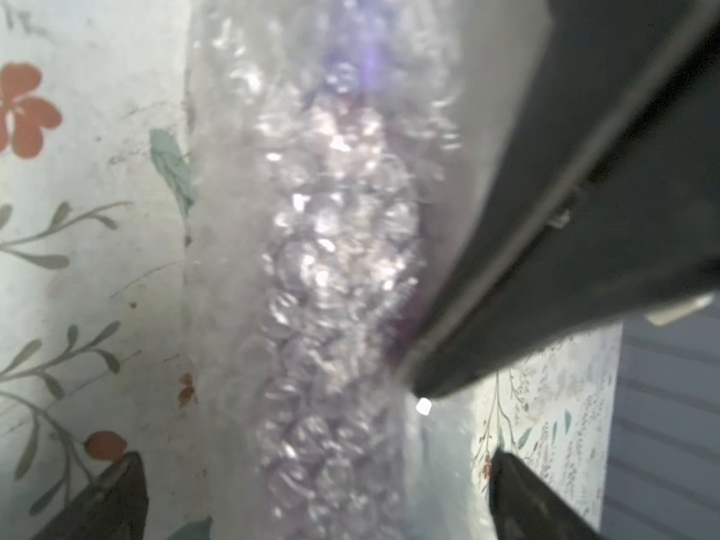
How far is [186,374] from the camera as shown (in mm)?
117

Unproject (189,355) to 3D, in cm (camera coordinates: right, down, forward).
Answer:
(-5.1, 2.3, 11.6)

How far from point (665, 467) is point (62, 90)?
75.1 centimetres

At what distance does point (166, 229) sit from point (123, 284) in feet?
0.057

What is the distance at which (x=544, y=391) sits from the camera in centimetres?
38.0

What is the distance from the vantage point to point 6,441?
86 mm

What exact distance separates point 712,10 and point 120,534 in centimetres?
12.6

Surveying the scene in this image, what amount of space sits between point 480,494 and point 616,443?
0.444 meters

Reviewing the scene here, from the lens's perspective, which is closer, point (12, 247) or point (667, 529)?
point (12, 247)

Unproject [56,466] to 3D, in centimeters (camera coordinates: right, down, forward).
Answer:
(-7.5, 4.5, 9.4)

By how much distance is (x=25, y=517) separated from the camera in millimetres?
91

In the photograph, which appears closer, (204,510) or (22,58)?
(22,58)

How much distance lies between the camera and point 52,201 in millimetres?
86

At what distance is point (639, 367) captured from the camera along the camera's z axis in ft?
1.961

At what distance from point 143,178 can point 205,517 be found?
101 millimetres

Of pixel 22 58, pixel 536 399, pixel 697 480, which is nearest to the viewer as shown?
pixel 22 58

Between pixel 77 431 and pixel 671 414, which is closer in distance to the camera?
pixel 77 431

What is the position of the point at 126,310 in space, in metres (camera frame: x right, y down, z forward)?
(-0.062, 0.010, 0.101)

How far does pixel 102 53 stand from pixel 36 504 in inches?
4.03

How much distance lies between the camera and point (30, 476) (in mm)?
90

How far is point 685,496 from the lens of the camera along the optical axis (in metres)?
0.582

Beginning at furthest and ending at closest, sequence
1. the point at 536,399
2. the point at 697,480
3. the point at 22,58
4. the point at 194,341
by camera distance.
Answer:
the point at 697,480 > the point at 536,399 > the point at 194,341 > the point at 22,58

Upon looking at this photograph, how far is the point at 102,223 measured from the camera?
0.309 ft
